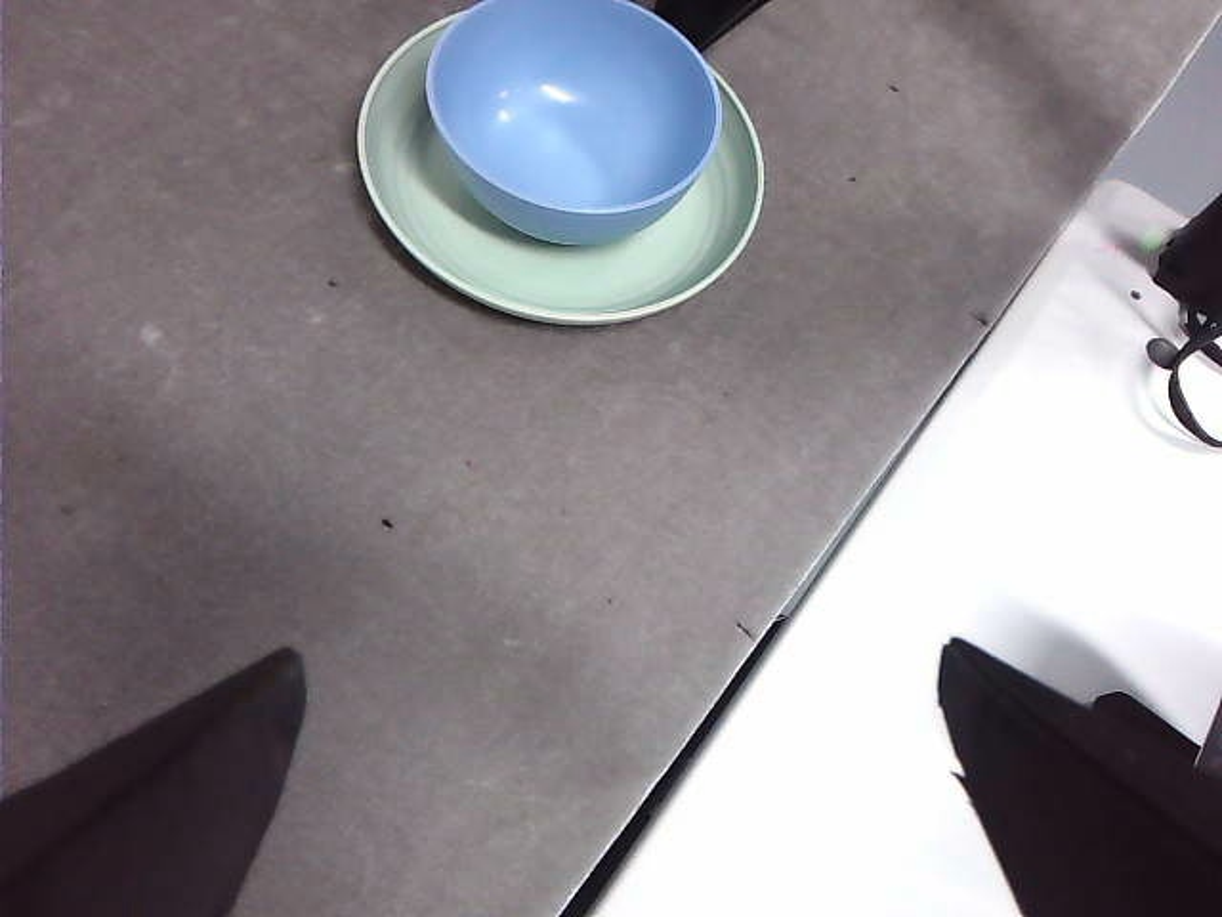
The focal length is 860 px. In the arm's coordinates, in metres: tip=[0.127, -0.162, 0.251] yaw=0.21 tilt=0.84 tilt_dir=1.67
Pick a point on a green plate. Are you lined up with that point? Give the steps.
Green plate: at (600, 285)
Spot straight below the gripper: (558, 818)
Error right in the picture: about 0.013 m
Error up in the picture: about 0.243 m
Picture right, in the arm's axes = (cos(yaw), sin(yaw)) = (cos(0.21), sin(0.21)) = (0.978, 0.208)
Picture up, in the arm's axes = (-sin(yaw), cos(yaw)) = (-0.208, 0.978)
Move = error right * picture right + error up * picture up = 0.013 * (0.978, 0.208) + 0.243 * (-0.208, 0.978) = (-0.038, 0.240) m
Target = tip + move = (0.127, -0.162) + (-0.038, 0.240) = (0.089, 0.078) m
Length of the move = sqrt((-0.038)^2 + 0.240^2) = 0.243 m
Lined up (within 0.02 m)? 0.243 >= 0.02, so no
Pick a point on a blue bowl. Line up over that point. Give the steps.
Blue bowl: at (575, 109)
Spot straight below the gripper: (558, 818)
Error right in the picture: about -0.002 m
Error up in the picture: about 0.346 m
Picture right, in the arm's axes = (cos(yaw), sin(yaw)) = (cos(0.21), sin(0.21)) = (0.978, 0.208)
Picture up, in the arm's axes = (-sin(yaw), cos(yaw)) = (-0.208, 0.978)
Move = error right * picture right + error up * picture up = -0.002 * (0.978, 0.208) + 0.346 * (-0.208, 0.978) = (-0.074, 0.338) m
Target = tip + move = (0.127, -0.162) + (-0.074, 0.338) = (0.053, 0.176) m
Length of the move = sqrt((-0.074)^2 + 0.338^2) = 0.346 m
Lined up already (within 0.02 m)? 0.346 >= 0.02, so no
